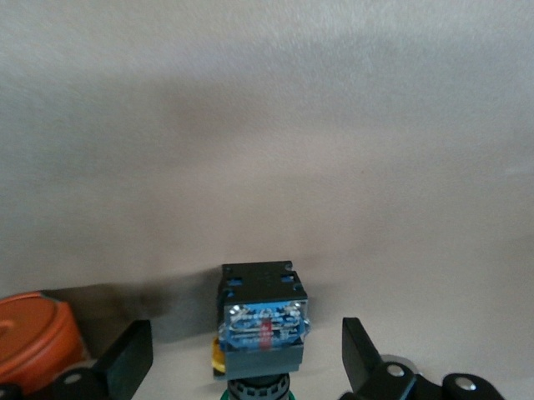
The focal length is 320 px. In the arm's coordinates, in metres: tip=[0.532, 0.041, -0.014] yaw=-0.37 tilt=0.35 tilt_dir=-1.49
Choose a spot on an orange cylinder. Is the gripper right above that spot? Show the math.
Orange cylinder: pixel (33, 337)
Going straight down, the gripper lands at: (249, 325)
Offset right in the image ≈ -0.079 m
Offset up in the image ≈ 0.034 m (measured parallel to the ground, though from here the point appears below the landing spot)
Image right, in the arm's axes = (cos(yaw), sin(yaw)) = (cos(-0.37), sin(-0.37)) = (0.932, -0.362)
Image up, in the arm's axes = (-sin(yaw), cos(yaw)) = (0.362, 0.932)
Move = offset right × image right + offset up × image up = -0.079 × (0.932, -0.362) + 0.034 × (0.362, 0.932) = (-0.061, 0.060) m
New position = tip + move = (0.532, 0.041) + (-0.061, 0.060) = (0.471, 0.101) m
Distance to move = √((-0.061)² + 0.060²) = 0.086 m
Lined up (within 0.02 m)? 0.086 ≥ 0.02, so no
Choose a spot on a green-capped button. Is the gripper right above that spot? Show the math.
Green-capped button: pixel (263, 321)
Going straight down, the gripper lands at: (249, 325)
Offset right in the image ≈ 0.004 m
Offset up in the image ≈ 0.029 m
Image right, in the arm's axes = (cos(yaw), sin(yaw)) = (cos(-0.37), sin(-0.37)) = (0.932, -0.362)
Image up, in the arm's axes = (-sin(yaw), cos(yaw)) = (0.362, 0.932)
Move = offset right × image right + offset up × image up = 0.004 × (0.932, -0.362) + 0.029 × (0.362, 0.932) = (0.014, 0.026) m
New position = tip + move = (0.532, 0.041) + (0.014, 0.026) = (0.546, 0.067) m
Distance to move = √(0.014² + 0.026²) = 0.030 m
Lined up (within 0.02 m)? 0.030 ≥ 0.02, so no
